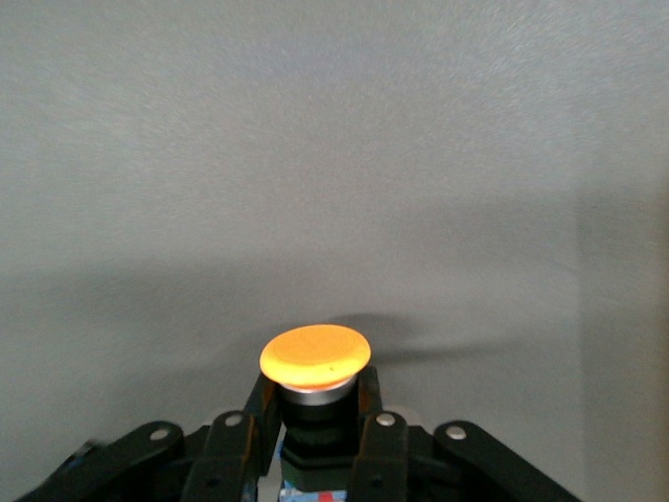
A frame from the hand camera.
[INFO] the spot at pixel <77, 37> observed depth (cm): 16.4
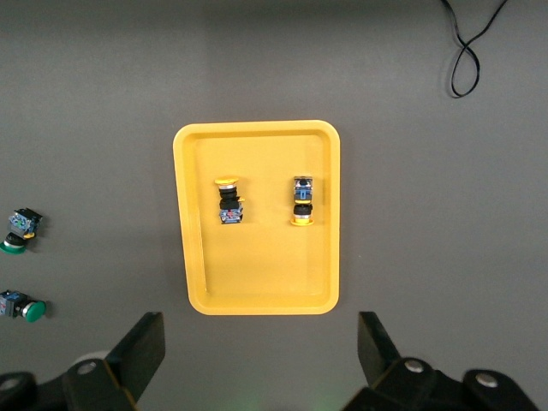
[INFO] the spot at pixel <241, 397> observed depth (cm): 67.0
